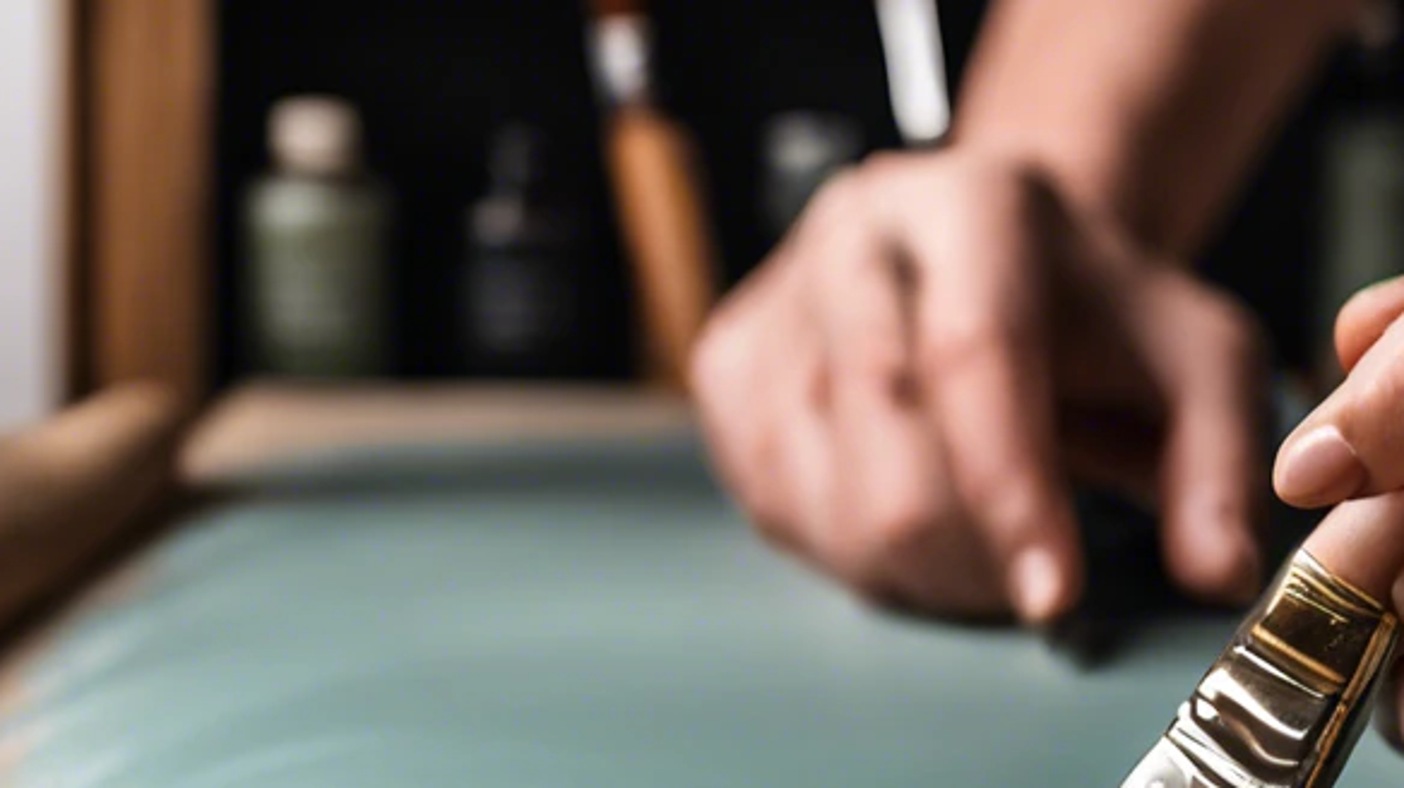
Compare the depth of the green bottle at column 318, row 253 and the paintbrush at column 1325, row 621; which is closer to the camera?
the paintbrush
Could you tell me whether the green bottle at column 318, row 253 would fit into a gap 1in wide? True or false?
false
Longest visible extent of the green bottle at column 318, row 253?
4.3in
